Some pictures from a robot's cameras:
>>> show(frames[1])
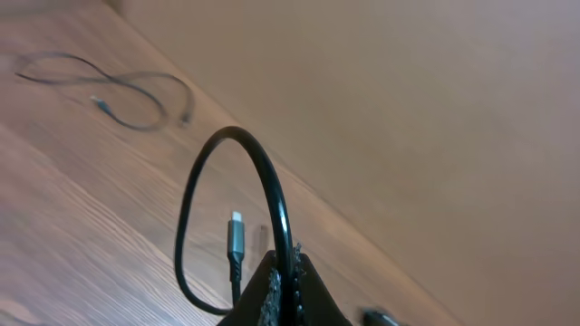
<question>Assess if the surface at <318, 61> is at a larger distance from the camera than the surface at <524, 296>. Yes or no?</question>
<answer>No.</answer>
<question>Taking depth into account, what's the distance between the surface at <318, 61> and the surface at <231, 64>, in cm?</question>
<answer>About 21.4 cm.</answer>
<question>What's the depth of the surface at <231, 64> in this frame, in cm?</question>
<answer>About 69.0 cm.</answer>
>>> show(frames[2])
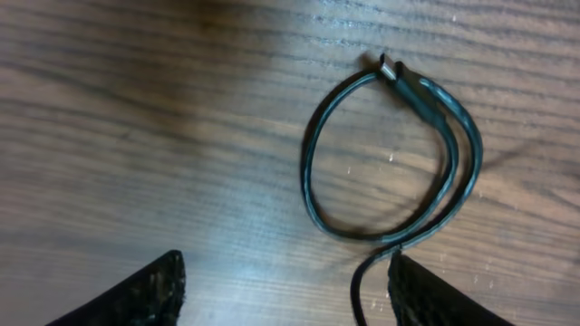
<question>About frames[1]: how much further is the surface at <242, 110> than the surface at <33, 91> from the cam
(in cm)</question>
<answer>About 23.8 cm.</answer>
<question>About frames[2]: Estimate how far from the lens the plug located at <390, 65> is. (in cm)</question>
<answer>About 11.2 cm.</answer>
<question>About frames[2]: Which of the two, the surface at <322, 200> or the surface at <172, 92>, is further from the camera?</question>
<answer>The surface at <322, 200>.</answer>
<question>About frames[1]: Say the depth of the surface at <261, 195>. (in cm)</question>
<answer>About 69.6 cm.</answer>
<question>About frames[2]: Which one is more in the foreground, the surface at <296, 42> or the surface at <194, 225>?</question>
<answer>The surface at <296, 42>.</answer>
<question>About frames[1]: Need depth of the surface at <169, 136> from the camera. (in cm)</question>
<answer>About 63.1 cm.</answer>
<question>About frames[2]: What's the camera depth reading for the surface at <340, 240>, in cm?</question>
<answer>About 14.8 cm.</answer>
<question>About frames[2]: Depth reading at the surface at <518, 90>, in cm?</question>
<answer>About 12.3 cm.</answer>
